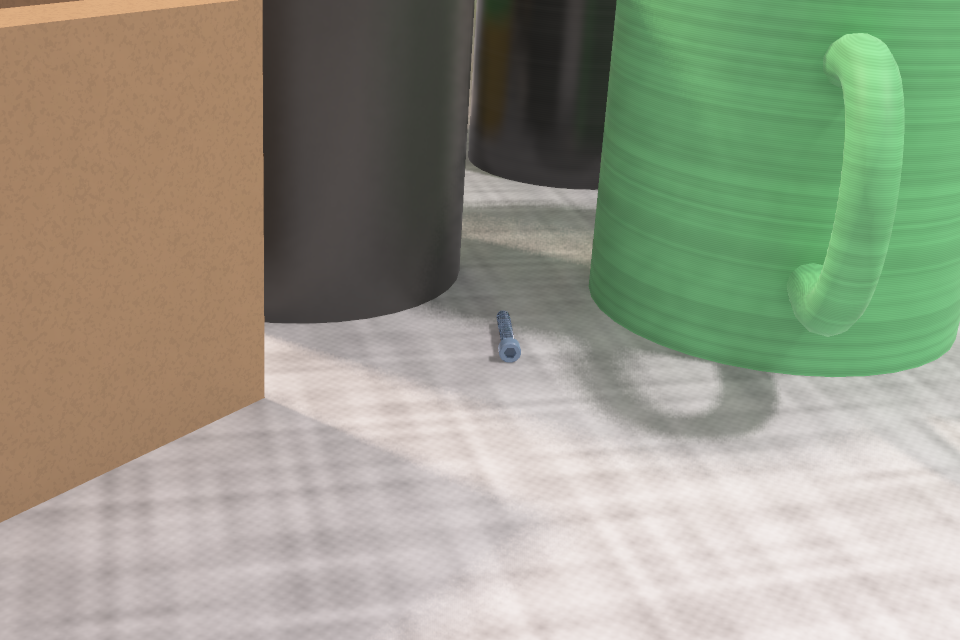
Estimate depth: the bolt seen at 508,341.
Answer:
Approximately 10.2 inches
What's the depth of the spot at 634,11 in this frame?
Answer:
Approximately 10.4 inches
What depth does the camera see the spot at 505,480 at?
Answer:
Approximately 8.5 inches
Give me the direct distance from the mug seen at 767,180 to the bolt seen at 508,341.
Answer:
Approximately 2.4 inches
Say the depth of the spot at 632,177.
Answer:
Approximately 10.7 inches
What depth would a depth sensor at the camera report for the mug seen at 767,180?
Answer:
Approximately 9.9 inches
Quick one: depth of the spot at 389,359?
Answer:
Approximately 10.2 inches
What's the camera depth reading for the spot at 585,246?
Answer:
Approximately 13.2 inches
